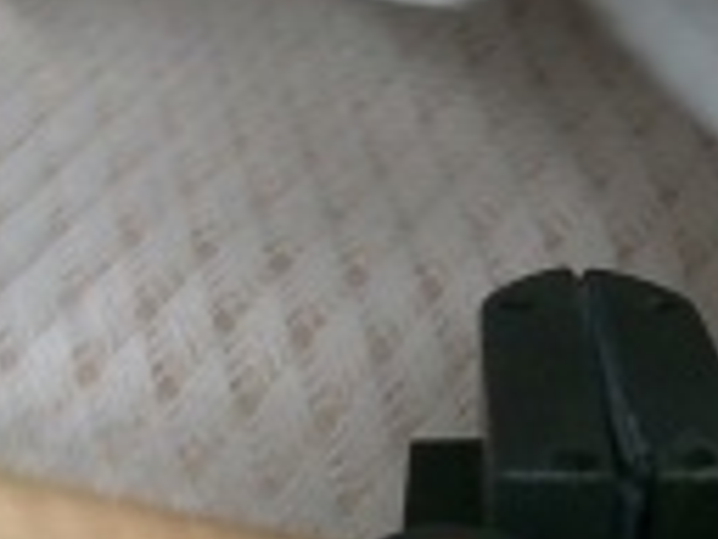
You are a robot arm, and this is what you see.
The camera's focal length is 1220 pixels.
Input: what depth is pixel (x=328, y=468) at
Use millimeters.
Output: 107 mm.
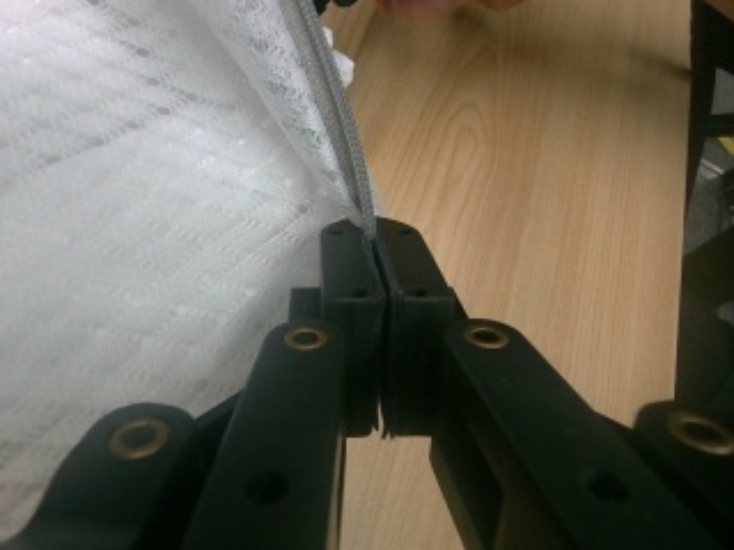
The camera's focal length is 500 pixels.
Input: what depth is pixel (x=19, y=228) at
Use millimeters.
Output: 120 mm.
